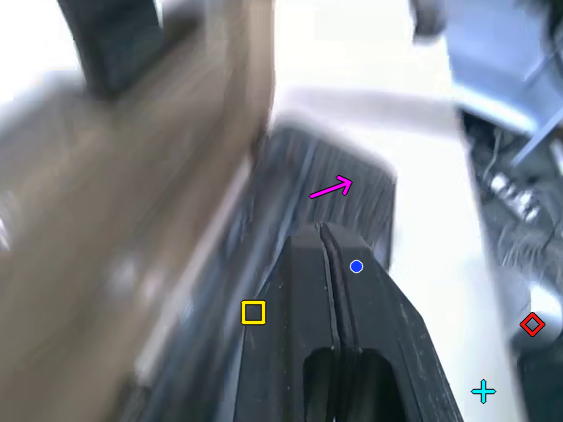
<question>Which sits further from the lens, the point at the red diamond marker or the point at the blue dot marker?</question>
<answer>point at the red diamond marker</answer>
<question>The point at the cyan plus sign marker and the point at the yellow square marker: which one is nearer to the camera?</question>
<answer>point at the yellow square marker</answer>
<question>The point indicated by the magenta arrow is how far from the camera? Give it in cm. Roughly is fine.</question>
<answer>22</answer>
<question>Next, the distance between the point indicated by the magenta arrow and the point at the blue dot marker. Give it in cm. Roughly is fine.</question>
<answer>15</answer>
